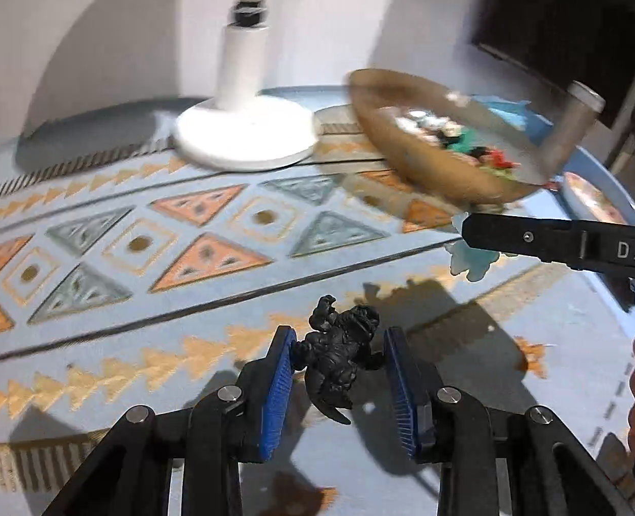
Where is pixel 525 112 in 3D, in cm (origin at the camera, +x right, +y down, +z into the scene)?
(45.0, -31.9, 52.0)

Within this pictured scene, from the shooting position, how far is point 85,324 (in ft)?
0.506

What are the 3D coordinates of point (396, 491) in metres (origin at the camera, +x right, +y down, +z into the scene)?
(0.040, 0.124, 0.128)

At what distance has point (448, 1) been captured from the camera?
0.344 m

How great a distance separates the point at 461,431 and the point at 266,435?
4.8cm

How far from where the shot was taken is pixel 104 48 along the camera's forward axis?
0.242 m

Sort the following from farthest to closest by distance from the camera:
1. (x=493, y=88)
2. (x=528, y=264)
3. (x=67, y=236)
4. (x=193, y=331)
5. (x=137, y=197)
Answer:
1. (x=493, y=88)
2. (x=528, y=264)
3. (x=137, y=197)
4. (x=67, y=236)
5. (x=193, y=331)

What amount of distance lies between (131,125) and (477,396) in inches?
16.95

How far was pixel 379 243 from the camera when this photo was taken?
249 mm

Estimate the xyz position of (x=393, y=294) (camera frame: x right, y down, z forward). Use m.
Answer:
(0.053, 0.026, 0.217)

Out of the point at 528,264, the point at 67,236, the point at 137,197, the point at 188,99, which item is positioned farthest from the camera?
the point at 188,99

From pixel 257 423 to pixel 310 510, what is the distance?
9.4cm

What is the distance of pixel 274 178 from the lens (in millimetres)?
279

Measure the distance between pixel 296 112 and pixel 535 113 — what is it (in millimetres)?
566

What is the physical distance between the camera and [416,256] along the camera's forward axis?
0.808ft

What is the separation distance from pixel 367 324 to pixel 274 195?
6.73 inches

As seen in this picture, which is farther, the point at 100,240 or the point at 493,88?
the point at 493,88

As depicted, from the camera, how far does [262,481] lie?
12.4 centimetres

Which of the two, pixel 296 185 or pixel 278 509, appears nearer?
pixel 278 509

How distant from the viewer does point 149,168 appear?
0.853ft

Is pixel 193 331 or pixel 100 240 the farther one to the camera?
pixel 100 240

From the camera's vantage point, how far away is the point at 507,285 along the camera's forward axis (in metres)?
0.245

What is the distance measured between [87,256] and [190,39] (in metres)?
0.281
